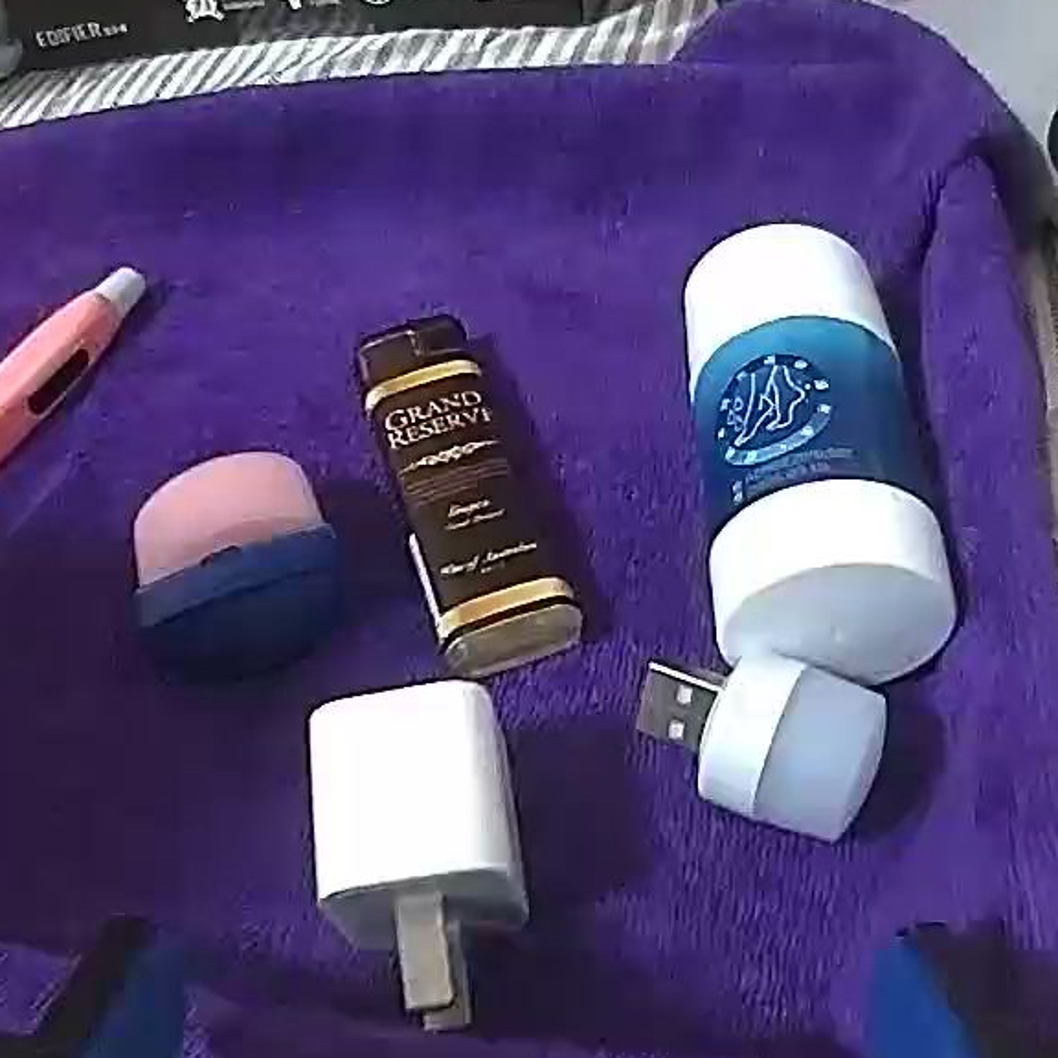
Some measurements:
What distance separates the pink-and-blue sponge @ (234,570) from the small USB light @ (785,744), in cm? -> Looks like 9.2 centimetres.
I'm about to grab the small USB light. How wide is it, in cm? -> Just about 2.2 centimetres.
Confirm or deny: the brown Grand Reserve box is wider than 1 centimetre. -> yes
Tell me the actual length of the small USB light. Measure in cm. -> I'd guess 3.6 centimetres.
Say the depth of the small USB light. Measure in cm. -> The camera is 14.9 centimetres from the small USB light.
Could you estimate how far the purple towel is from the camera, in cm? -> It's roughly 18.0 centimetres from the lens.
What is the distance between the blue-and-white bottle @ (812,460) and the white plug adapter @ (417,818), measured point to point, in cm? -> The distance is about 7.3 centimetres.
